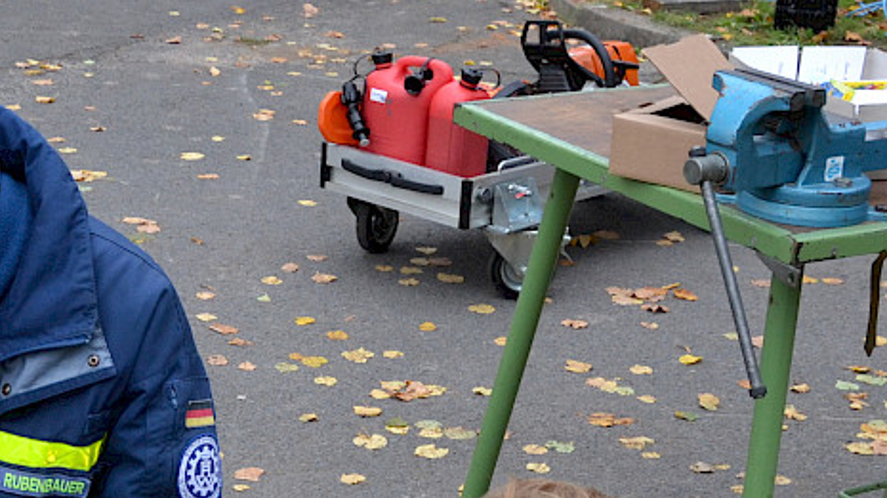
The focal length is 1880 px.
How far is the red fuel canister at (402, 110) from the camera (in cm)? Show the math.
Opposite edges: (416, 56), (389, 157)
True size ~ 33.7 cm
Size in pixels = sqrt((416 - 389)**2 + (157 - 56)**2) = 105 px
Depth = focal length * true size / size in pixels = 1880 * 33.7 / 105 = 603.4 cm
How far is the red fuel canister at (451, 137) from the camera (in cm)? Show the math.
Opposite edges: (465, 68), (455, 175)
True size ~ 34.2 cm
Size in pixels = sqrt((465 - 455)**2 + (175 - 68)**2) = 107 px
Depth = focal length * true size / size in pixels = 1880 * 34.2 / 107 = 600.9 cm
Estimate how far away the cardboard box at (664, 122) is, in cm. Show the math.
Opposite edges: (694, 34), (647, 182)
True size ~ 30.8 cm
Size in pixels = sqrt((694 - 647)**2 + (182 - 34)**2) = 155 px
Depth = focal length * true size / size in pixels = 1880 * 30.8 / 155 = 373.6 cm
